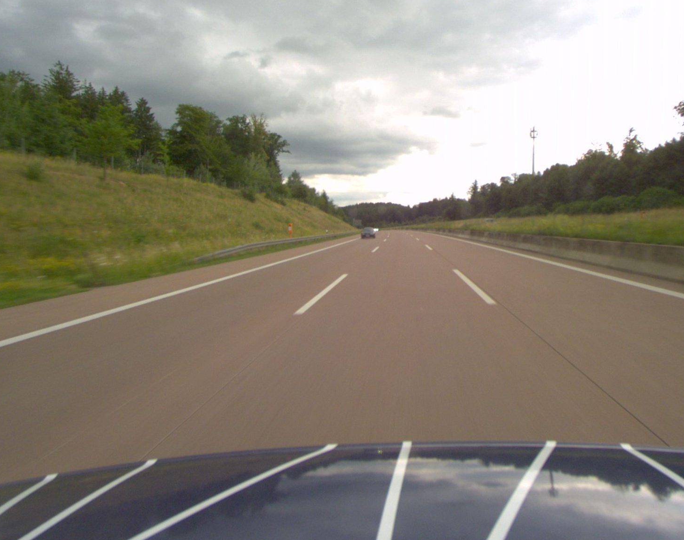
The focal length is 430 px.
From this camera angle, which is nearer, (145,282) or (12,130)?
(145,282)

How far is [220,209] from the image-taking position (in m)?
43.8

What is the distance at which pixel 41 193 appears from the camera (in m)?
25.1

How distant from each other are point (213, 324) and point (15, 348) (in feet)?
8.87

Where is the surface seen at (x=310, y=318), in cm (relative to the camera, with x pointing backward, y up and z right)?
(-809, -85, -47)

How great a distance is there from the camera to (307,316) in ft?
27.1

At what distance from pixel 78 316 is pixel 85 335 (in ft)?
7.21

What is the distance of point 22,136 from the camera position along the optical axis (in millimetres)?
39113

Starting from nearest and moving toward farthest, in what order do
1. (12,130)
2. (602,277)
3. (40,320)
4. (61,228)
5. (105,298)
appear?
(40,320) → (602,277) → (105,298) → (61,228) → (12,130)

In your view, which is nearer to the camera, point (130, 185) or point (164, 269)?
point (164, 269)

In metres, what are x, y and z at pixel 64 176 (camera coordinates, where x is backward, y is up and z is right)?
(-29.84, 6.13, -17.14)

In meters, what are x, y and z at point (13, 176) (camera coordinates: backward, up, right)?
(-25.52, 5.19, -17.10)

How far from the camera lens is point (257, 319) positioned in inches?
331

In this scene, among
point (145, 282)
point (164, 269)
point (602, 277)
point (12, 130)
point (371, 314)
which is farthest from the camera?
point (12, 130)

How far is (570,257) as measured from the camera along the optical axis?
49.5ft

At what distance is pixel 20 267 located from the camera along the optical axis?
15.7 m

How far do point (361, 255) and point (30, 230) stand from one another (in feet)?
45.5

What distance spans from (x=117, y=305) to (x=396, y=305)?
663cm

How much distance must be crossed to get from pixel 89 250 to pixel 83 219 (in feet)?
14.8

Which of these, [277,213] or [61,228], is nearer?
[61,228]

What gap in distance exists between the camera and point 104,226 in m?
24.4

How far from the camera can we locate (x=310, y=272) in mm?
16180

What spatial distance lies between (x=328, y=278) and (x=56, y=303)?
6896mm
